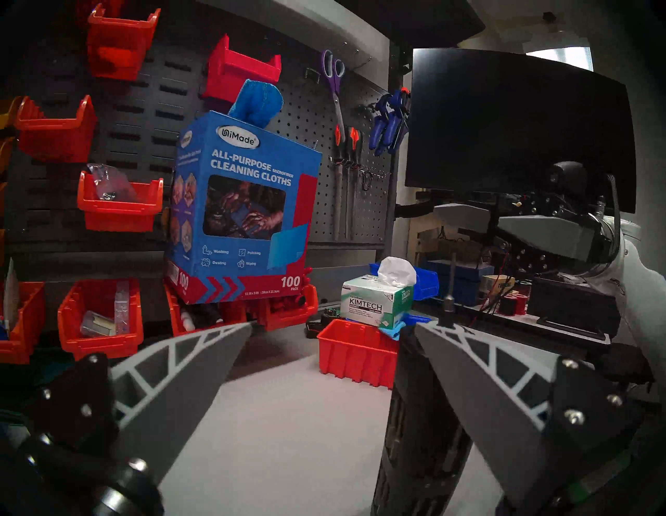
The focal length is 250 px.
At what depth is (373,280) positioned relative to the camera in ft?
1.823

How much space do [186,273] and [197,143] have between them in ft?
0.533

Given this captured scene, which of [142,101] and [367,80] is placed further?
[367,80]

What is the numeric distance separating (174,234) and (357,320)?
1.202 ft

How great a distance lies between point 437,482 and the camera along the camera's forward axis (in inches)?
5.57

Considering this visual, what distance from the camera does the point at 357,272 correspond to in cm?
75.7

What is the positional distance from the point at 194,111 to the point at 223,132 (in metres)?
0.245

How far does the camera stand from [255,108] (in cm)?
33.6

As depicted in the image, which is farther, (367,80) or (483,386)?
(367,80)

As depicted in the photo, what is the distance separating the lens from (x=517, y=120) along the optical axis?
509mm

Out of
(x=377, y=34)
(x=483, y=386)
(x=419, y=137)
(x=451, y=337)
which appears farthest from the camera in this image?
(x=377, y=34)

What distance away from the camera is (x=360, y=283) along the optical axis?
524 mm

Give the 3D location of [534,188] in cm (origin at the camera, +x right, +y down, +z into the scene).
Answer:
(46.4, -16.3, 52.0)

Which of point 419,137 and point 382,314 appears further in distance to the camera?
point 419,137

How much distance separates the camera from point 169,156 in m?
0.428

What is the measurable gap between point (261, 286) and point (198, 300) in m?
0.089

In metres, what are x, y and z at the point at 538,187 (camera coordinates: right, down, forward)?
(0.471, -0.163, 0.515)

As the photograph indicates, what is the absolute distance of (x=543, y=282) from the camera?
2.554 ft

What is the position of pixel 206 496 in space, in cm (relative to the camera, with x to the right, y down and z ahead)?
(-12.4, 23.5, 19.9)

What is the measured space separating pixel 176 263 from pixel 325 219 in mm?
414

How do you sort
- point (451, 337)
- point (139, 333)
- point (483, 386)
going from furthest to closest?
point (139, 333), point (451, 337), point (483, 386)

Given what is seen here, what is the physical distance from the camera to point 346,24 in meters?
0.758

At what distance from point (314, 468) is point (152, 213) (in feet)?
1.198
